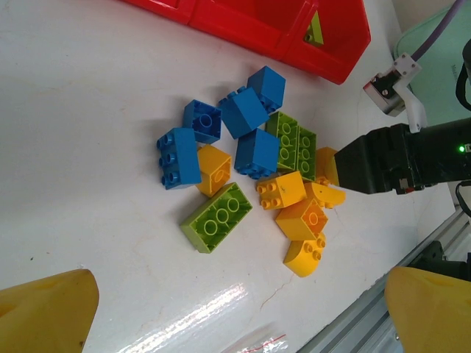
Q: Suppose the frame gets spun around a half turn. Would the lime green brick at (306, 137) then be to the right or left of the blue brick at (179, 163)?
A: left
Q: Suppose the robot is aiming for the lime green brick at (306, 137) but is positioned above the blue brick at (179, 163) by mistake. To fix this, should it move left or right?
A: right
